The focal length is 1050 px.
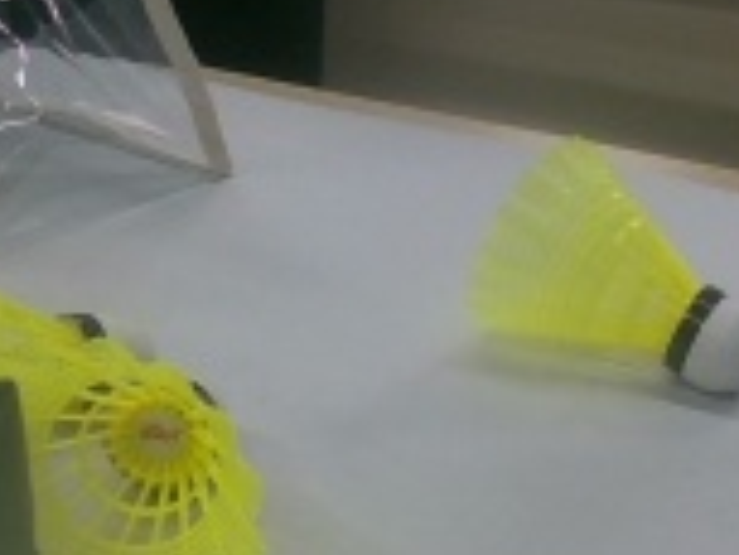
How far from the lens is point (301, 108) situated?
1.886ft

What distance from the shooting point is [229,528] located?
0.199m

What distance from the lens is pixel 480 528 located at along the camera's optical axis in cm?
23.3

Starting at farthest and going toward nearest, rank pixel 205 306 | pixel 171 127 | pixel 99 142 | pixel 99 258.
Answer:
pixel 99 142 > pixel 171 127 > pixel 99 258 > pixel 205 306

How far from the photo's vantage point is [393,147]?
20.14 inches

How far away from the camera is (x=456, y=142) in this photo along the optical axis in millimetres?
518

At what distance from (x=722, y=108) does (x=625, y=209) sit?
4.468 feet

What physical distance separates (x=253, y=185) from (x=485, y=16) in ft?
4.449

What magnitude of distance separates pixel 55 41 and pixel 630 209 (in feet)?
0.775

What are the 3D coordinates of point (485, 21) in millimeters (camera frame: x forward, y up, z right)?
(1735, 416, 192)

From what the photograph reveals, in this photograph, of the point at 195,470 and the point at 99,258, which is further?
the point at 99,258

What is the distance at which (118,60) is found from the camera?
431 mm

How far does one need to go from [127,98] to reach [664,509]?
291 mm

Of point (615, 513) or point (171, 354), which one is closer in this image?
point (615, 513)

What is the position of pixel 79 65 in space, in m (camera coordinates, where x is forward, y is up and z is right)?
(0.424, 0.082, -0.112)

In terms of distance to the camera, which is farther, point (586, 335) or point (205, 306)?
point (205, 306)

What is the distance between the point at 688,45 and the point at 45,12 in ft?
4.326

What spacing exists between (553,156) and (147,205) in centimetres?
19.2

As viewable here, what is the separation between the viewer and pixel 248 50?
1.443 meters

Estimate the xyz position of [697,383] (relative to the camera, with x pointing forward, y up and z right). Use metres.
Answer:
(0.285, -0.029, 0.091)

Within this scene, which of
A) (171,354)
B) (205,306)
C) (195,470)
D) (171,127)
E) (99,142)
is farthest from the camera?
(99,142)

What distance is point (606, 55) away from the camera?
1635 millimetres

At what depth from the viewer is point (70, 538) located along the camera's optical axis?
0.217 meters
